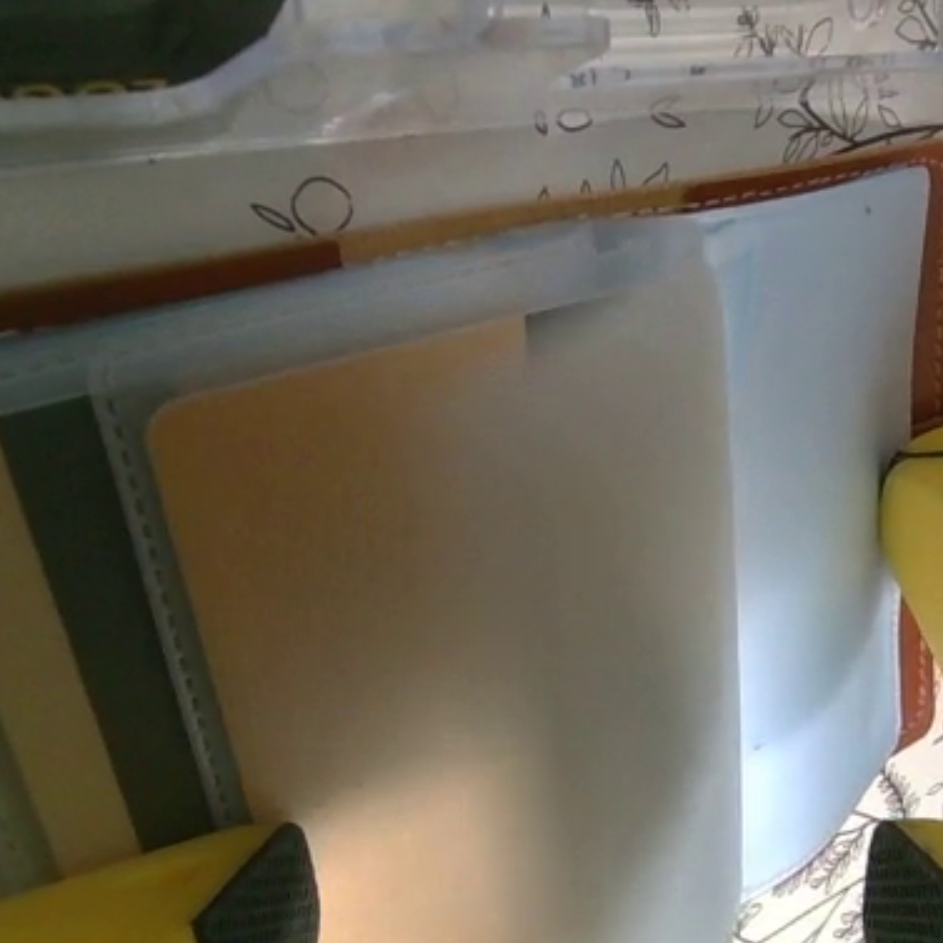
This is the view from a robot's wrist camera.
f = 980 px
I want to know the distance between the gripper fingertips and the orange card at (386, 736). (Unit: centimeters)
2.4
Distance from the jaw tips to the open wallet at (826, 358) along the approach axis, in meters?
0.053
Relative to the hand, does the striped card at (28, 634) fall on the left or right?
left
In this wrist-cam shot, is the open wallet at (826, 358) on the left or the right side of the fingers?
right
